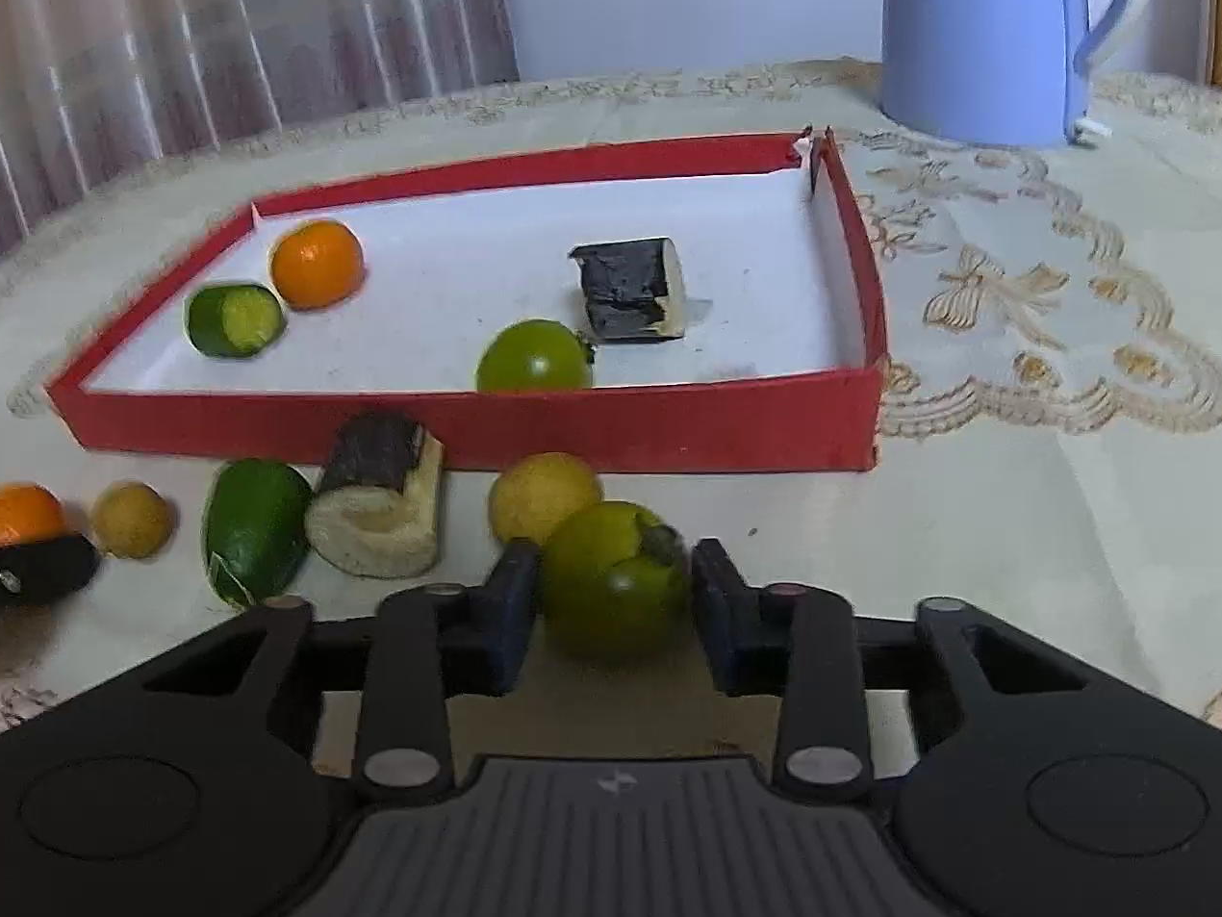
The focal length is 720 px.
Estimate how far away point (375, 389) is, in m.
0.256
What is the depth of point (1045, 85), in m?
0.367
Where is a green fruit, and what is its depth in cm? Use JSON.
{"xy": [254, 518], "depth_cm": 17.4}
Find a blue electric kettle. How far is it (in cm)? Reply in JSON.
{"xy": [992, 49], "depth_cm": 36.7}
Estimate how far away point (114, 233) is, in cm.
52.4
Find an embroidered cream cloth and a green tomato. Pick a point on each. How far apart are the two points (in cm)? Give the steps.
Embroidered cream cloth: pixel (1136, 414), depth ≈ 19.0 cm
Green tomato: pixel (532, 353), depth ≈ 20.6 cm
Offset across the image ≈ 19.5 cm
Depth offset = 20.6 - 19.0 = 1.6 cm
Straight-line distance = √(offset across the image² + depth offset²) = √(19.5² + 1.6²) = 19.6 cm
